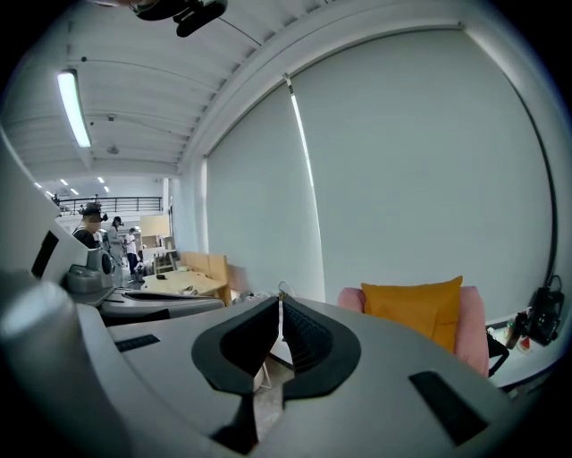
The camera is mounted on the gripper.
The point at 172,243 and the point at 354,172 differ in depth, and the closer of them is the point at 354,172.
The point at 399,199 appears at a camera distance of 1.8 feet.
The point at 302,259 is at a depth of 3.3 feet.
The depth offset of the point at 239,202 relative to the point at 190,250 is -2.4 feet.
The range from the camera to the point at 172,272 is 5.7 feet.
